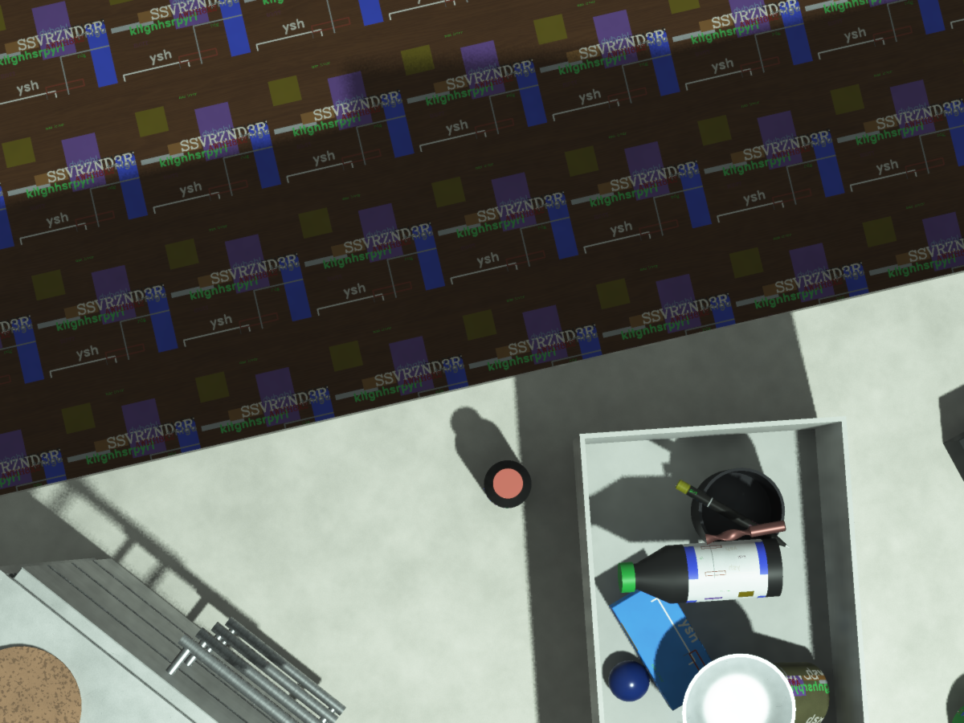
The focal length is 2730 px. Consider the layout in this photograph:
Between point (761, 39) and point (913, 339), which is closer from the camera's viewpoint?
point (913, 339)

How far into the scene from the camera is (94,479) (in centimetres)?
287.6

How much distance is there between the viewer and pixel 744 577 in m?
2.698

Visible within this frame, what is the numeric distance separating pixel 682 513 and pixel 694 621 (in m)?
0.113

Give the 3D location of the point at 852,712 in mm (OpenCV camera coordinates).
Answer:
(370, 350, 2722)

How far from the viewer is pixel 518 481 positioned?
274.1 centimetres

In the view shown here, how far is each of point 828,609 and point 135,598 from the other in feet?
2.383

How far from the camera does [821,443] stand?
282.9cm

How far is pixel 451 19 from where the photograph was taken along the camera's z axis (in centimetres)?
362.9

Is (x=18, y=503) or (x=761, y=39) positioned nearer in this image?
(x=18, y=503)

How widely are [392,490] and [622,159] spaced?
890 millimetres

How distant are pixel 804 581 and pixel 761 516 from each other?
0.268 ft

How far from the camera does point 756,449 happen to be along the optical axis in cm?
287.4

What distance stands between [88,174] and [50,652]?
4.663 feet

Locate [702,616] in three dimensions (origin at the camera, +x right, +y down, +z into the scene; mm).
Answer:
(231, 267, 2864)

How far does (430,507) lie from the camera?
287.4 cm

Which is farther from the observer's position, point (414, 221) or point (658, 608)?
point (414, 221)

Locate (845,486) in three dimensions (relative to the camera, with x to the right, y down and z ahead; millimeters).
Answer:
(354, 122, 2662)

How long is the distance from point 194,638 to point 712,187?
117.1 centimetres

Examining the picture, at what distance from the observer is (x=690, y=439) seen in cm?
287.5

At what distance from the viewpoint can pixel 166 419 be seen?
3598 mm
